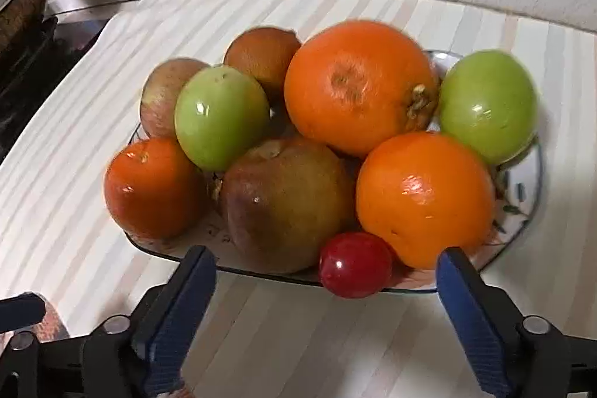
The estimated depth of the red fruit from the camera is 143 mm.
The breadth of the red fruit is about 33 mm.
